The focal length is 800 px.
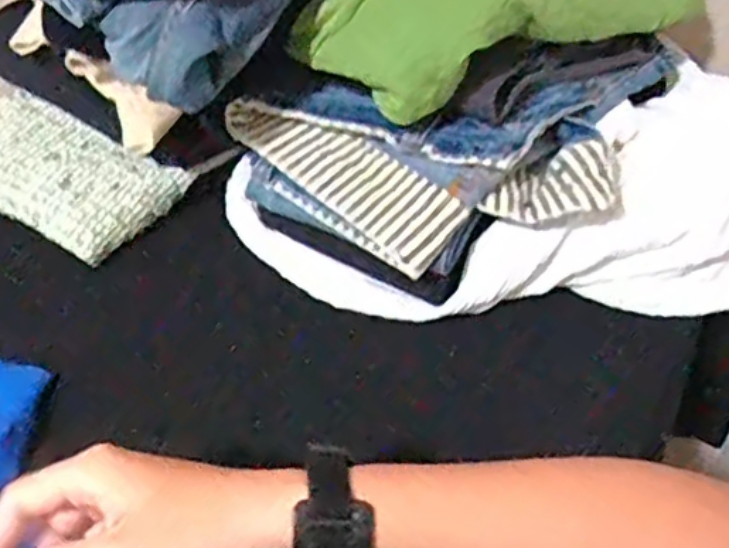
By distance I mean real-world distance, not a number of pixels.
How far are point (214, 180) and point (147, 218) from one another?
0.062 m

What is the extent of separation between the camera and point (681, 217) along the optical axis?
0.569 metres

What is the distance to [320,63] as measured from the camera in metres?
0.529

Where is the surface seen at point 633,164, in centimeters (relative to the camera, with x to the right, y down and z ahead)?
(18.9, -7.7, 58.6)

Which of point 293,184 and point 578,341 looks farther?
point 578,341

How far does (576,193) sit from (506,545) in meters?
0.236

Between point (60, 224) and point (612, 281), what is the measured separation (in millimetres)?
403

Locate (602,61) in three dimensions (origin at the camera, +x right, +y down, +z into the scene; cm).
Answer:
(17.6, -15.8, 61.5)

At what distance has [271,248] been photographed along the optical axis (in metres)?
0.590

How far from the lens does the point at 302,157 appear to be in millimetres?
552

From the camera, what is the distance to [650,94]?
663 millimetres

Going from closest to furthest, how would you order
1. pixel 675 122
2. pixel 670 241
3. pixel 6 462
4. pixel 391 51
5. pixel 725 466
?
pixel 6 462 → pixel 391 51 → pixel 670 241 → pixel 675 122 → pixel 725 466

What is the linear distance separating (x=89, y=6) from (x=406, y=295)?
10.88 inches

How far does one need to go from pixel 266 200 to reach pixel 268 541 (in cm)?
27.6

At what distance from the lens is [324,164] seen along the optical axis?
1.802 ft

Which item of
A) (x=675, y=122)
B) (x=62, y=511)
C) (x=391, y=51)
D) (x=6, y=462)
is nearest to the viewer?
(x=62, y=511)

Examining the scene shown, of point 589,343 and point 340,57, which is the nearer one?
point 340,57

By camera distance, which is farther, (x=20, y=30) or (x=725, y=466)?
(x=725, y=466)

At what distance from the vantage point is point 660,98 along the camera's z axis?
66.4 centimetres

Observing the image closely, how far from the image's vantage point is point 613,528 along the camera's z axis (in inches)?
15.33

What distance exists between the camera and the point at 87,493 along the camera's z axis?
0.355 meters

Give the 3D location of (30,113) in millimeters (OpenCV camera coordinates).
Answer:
(-272, -130, 632)

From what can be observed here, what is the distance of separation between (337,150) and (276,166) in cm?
4.3
